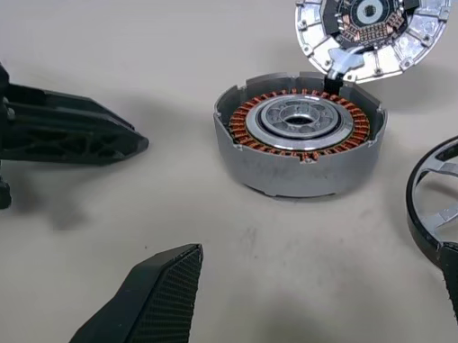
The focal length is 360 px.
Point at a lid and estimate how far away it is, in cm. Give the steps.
Position in the image: (356, 40)
Edge pixels: (299, 41), (436, 41)
Size in the image = 436 - 299 = 137 px
True size ≈ 7.8 cm
Distance from the camera = focal length * true size / size in the image = 360 * 7.8 / 137 = 20.5 cm
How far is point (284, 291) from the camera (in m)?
0.15
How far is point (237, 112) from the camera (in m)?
0.21
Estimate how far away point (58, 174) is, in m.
0.20
